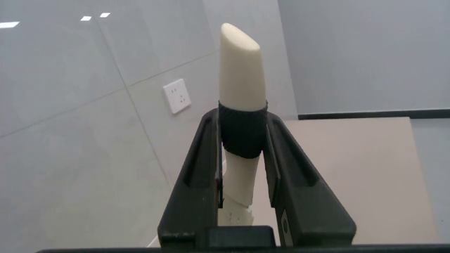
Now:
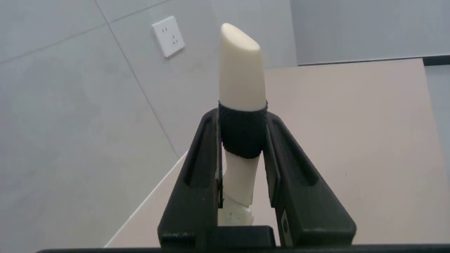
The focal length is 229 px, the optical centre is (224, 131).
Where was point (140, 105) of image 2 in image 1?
[147, 157]
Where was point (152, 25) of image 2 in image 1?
[164, 87]
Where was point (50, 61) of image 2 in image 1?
[75, 119]
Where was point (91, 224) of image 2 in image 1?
out of view
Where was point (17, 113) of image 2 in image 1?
[41, 164]
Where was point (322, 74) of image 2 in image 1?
[317, 128]
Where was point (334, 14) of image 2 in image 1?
[329, 71]
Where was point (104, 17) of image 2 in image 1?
[124, 82]
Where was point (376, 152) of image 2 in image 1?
[368, 207]
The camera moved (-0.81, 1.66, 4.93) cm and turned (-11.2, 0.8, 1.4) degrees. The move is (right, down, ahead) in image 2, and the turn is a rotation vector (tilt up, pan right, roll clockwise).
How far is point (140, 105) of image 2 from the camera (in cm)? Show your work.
In image 1: (147, 157)
Lens distortion: small
Without the rotation = (147, 157) rotated by (11.2, -0.8, -1.4) degrees = (144, 114)
Disparity in y = 114 − 105 = 9 px, too small to triangulate
Estimated depth ≈ 52.8 cm
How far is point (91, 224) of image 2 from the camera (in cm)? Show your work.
In image 1: out of view, so can't triangulate
Estimated depth ≈ 45.2 cm
